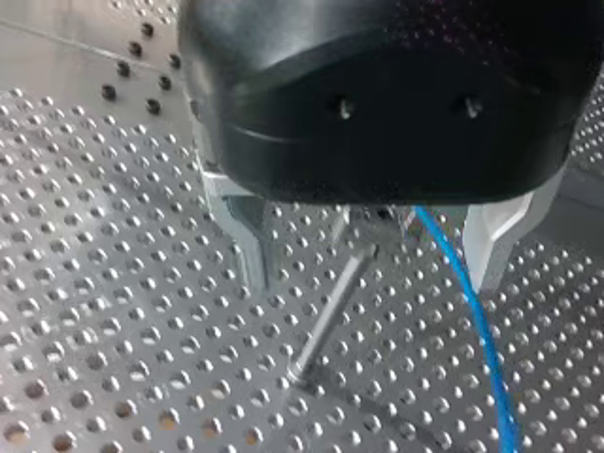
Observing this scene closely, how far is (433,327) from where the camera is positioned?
346 mm

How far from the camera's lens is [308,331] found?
0.321 meters

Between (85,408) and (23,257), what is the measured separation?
0.299ft

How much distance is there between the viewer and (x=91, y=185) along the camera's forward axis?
13.75 inches

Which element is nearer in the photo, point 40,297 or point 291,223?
point 40,297

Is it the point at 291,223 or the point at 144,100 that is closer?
the point at 291,223

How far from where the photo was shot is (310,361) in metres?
0.289

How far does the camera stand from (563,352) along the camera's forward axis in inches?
14.26

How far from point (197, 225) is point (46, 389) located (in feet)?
0.412

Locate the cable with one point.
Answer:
(489, 340)

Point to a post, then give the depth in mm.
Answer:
(327, 319), 267 mm

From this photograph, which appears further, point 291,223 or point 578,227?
point 578,227

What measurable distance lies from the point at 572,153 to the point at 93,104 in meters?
0.416

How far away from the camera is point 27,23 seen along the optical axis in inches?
17.09

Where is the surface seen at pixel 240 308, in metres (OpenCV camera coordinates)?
(-0.034, 0.046, 0.319)

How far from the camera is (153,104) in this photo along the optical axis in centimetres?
41.1

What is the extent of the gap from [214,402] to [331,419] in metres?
0.060

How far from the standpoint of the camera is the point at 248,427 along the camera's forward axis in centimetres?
27.7

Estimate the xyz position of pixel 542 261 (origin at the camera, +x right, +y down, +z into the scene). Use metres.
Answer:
(0.177, 0.026, 0.416)
